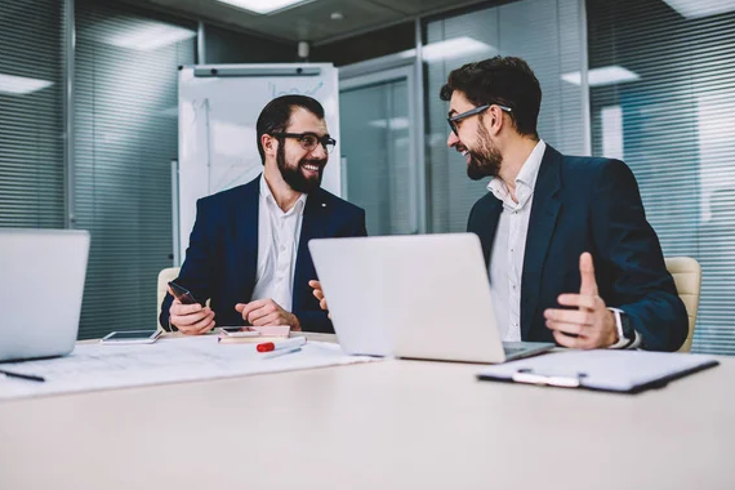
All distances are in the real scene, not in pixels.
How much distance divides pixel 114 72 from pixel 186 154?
2.99 ft

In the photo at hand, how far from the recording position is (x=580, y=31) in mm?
4202

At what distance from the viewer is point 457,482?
1.71ft

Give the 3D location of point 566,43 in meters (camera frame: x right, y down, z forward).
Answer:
(1.30, -1.31, 4.28)

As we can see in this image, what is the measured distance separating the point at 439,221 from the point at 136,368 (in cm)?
384

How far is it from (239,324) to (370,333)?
1.10 meters

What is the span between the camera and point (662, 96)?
154 inches

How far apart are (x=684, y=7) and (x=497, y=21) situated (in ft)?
3.98

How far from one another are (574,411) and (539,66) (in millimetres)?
3987

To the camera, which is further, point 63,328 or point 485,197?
point 485,197

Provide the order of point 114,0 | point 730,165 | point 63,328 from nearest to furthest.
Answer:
point 63,328 < point 730,165 < point 114,0

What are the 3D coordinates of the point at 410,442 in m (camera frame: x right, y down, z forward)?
(0.04, 0.19, 0.64)

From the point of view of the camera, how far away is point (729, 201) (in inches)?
146

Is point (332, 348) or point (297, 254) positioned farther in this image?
point (297, 254)

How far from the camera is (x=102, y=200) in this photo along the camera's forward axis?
4415 mm

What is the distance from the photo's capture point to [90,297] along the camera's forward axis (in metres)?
4.31

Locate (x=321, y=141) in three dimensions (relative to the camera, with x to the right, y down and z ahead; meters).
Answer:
(-0.19, -0.42, 2.69)

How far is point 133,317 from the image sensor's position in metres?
4.55

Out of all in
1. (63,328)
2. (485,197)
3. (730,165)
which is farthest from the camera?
(730,165)

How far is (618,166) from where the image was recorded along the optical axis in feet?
5.65

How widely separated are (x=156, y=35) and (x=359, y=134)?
1.68 metres

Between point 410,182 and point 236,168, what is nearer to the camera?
point 236,168

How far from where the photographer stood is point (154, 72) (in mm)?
4713
